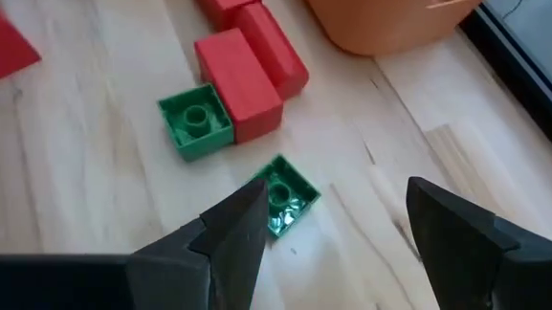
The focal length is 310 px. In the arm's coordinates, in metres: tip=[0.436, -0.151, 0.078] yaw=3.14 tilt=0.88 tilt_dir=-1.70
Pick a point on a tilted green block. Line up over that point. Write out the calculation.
Tilted green block: pixel (282, 195)
Going straight down, the gripper lands at: (306, 236)
Error right in the image ≈ -0.015 m
Error up in the image ≈ 0.017 m
Image right, in the arm's axes = (cos(yaw), sin(yaw)) = (cos(3.14), sin(3.14)) = (-1.000, 0.002)
Image up, in the arm's axes = (-sin(yaw), cos(yaw)) = (-0.002, -1.000)
Move = error right × image right + error up × image up = -0.015 × (-1.000, 0.002) + 0.017 × (-0.002, -1.000) = (0.015, -0.017) m
Target = tip + move = (0.436, -0.151) + (0.015, -0.017) = (0.451, -0.168) m
Length of the move = √(0.015² + (-0.017)²) = 0.023 m
Lined up before moving (within 0.02 m)? 0.023 ≥ 0.02, so no
